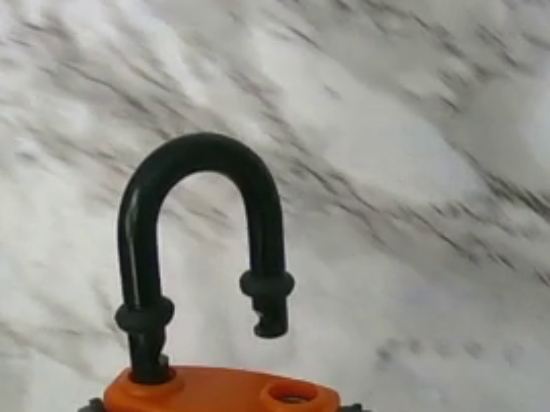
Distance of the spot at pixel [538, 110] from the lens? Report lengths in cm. 20.3 centimeters
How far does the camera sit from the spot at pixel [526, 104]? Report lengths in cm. 20.4 centimeters
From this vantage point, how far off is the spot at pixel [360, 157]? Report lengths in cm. 22.1 centimeters
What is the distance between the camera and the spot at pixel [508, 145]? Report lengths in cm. 20.6 centimeters
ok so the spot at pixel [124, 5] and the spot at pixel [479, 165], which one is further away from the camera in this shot The spot at pixel [124, 5]
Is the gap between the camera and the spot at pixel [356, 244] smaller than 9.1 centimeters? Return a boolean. False
